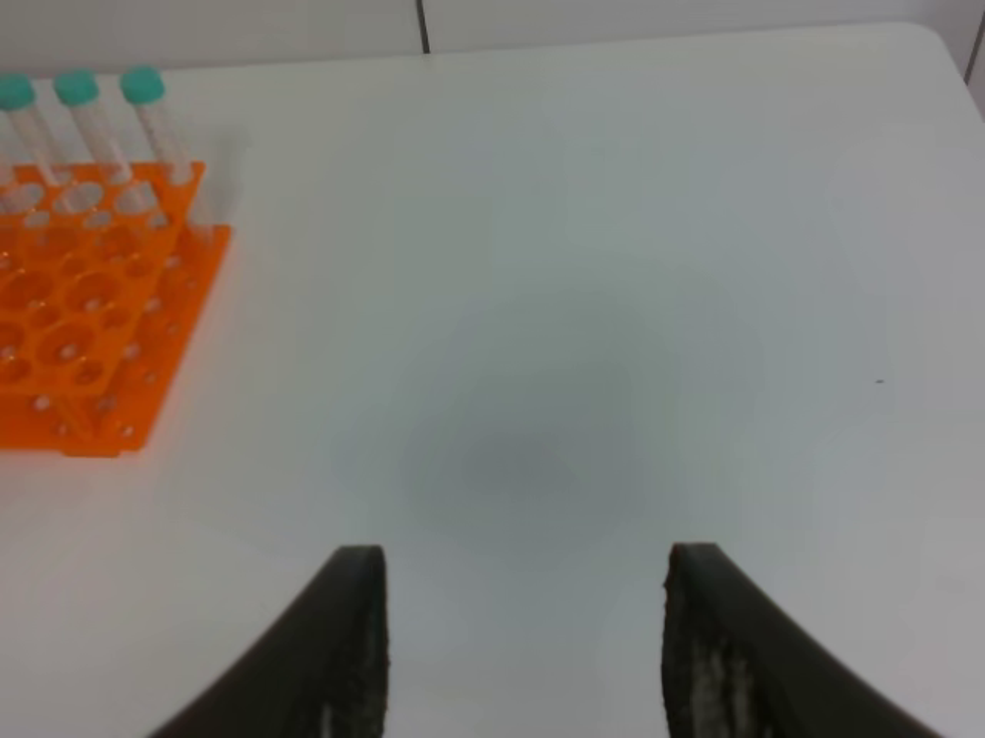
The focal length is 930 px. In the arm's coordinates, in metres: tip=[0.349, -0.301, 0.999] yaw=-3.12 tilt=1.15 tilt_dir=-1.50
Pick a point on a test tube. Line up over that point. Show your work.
Test tube: pixel (77, 88)
Going straight down, the gripper lands: below the image
Error right in the image ~ -0.214 m
Error up in the image ~ 0.370 m
Image right, in the arm's axes = (cos(yaw), sin(yaw)) = (cos(-3.12), sin(-3.12)) = (-1.000, -0.022)
Image up, in the arm's axes = (-sin(yaw), cos(yaw)) = (0.022, -1.000)
Move = error right * image right + error up * image up = -0.214 * (-1.000, -0.022) + 0.370 * (0.022, -1.000) = (0.222, -0.365) m
Goal = tip + move = (0.349, -0.301) + (0.222, -0.365) = (0.571, -0.666) m
Length of the move = sqrt(0.222**2 + (-0.365)**2) = 0.427 m
Lined up to begin with (within 0.02 m)? 0.427 >= 0.02, so no
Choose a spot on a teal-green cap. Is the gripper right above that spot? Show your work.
Teal-green cap: pixel (142, 85)
Going straight down, the gripper lands: below the image
Error right in the image ~ -0.180 m
Error up in the image ~ 0.366 m
Image right, in the arm's axes = (cos(yaw), sin(yaw)) = (cos(-3.12), sin(-3.12)) = (-1.000, -0.022)
Image up, in the arm's axes = (-sin(yaw), cos(yaw)) = (0.022, -1.000)
Move = error right * image right + error up * image up = -0.180 * (-1.000, -0.022) + 0.366 * (0.022, -1.000) = (0.188, -0.362) m
Goal = tip + move = (0.349, -0.301) + (0.188, -0.362) = (0.537, -0.663) m
Length of the move = sqrt(0.188**2 + (-0.362)**2) = 0.408 m
Lined up (within 0.02 m)? 0.408 >= 0.02, so no
